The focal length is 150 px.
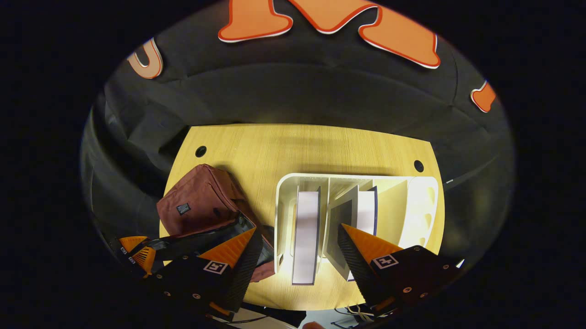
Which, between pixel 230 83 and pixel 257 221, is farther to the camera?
pixel 257 221

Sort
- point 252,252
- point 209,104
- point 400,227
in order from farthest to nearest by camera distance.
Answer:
point 209,104, point 400,227, point 252,252

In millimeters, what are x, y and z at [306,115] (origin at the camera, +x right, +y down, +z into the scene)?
(38, -180, 415)

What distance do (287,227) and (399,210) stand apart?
27.9 centimetres

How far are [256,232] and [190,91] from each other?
416 mm

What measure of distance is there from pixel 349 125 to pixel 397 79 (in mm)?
279

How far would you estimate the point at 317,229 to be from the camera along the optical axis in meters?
0.157

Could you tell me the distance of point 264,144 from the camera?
19.09 inches

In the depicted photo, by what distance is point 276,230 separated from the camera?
8.60 inches

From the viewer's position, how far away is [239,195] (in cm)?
36.8

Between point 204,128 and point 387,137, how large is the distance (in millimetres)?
758

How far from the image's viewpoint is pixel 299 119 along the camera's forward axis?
45.1 cm

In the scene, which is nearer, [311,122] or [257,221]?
[257,221]

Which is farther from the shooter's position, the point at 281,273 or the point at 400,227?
the point at 281,273

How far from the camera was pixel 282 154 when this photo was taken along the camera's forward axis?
46.6 cm

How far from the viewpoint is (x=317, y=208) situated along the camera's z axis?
169 millimetres

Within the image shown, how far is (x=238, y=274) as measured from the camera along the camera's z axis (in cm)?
6.5

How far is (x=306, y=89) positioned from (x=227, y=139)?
359 millimetres

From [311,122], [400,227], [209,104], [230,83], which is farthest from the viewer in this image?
[311,122]

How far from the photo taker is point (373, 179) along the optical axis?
0.754ft

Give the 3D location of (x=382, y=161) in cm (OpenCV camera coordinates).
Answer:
(31.3, -2.9, 44.7)

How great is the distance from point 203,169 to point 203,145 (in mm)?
229

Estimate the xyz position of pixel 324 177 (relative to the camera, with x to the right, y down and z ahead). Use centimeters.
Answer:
(5.0, 1.7, 23.1)
